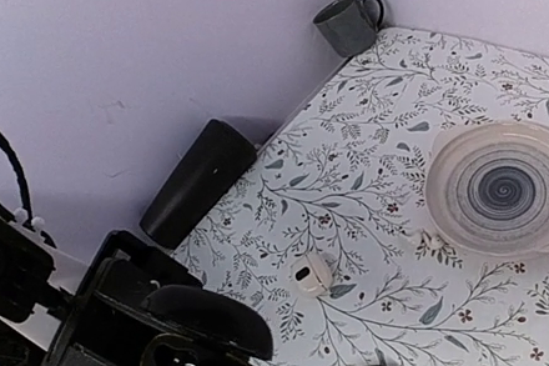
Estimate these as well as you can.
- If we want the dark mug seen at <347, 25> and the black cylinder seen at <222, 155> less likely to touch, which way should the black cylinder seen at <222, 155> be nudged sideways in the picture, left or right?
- left
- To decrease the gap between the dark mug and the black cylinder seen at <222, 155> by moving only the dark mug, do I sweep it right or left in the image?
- left
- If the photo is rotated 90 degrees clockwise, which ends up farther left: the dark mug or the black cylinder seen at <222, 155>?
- the black cylinder
